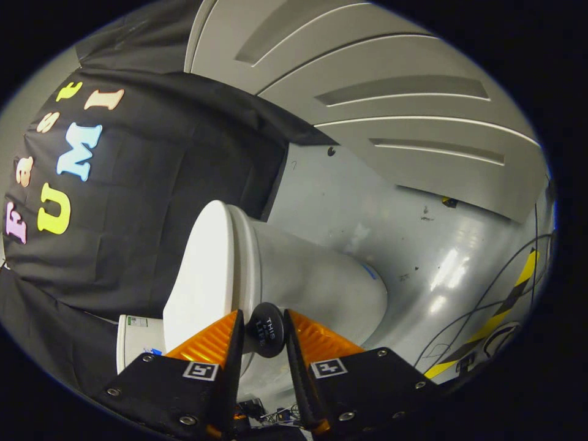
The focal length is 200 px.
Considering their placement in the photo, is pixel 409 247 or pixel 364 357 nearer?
pixel 364 357

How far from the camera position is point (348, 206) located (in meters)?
0.601

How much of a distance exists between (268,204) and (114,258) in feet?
3.109

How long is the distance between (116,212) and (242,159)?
0.768m

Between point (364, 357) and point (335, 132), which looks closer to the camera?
point (364, 357)

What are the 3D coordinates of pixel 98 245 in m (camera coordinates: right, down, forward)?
(-1.055, 0.143, 0.695)

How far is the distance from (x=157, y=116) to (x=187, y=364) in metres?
1.196

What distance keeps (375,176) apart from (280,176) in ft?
2.027

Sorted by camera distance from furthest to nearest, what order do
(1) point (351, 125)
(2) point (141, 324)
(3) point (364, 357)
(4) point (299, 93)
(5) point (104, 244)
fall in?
(5) point (104, 244), (2) point (141, 324), (1) point (351, 125), (4) point (299, 93), (3) point (364, 357)

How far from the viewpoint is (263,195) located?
1.086 m

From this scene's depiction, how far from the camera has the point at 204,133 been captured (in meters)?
0.892

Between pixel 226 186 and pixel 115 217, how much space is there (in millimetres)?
651

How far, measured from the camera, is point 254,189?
3.480 ft

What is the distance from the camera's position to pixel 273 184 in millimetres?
1088

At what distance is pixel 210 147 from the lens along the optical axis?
0.921 metres

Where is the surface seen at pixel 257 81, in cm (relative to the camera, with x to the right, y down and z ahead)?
(-3.6, -19.9, 18.9)

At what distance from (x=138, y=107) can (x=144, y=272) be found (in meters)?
1.082

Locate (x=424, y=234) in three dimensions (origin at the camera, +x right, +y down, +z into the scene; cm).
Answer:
(30.7, 3.3, 39.8)

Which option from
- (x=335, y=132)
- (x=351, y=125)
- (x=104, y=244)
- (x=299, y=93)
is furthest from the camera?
(x=104, y=244)

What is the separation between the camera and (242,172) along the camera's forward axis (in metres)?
1.018

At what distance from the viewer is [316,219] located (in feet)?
2.274

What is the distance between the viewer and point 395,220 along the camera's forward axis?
468 mm

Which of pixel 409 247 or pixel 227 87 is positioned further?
pixel 227 87
